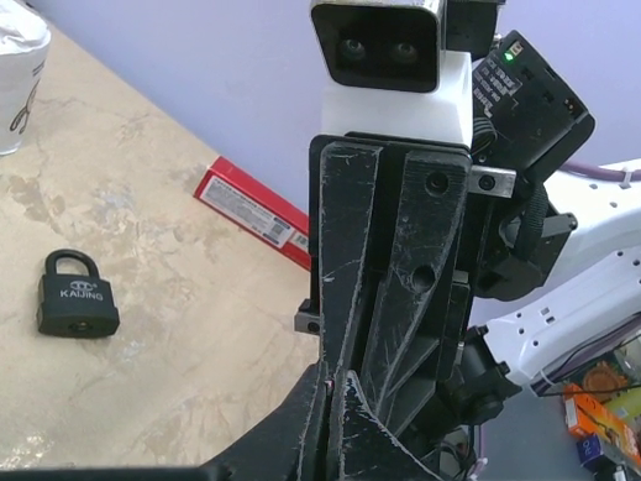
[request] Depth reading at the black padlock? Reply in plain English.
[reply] The camera is 379 mm from the black padlock.
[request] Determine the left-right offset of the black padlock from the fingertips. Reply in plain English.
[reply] 214 mm to the left to line up with the black padlock.
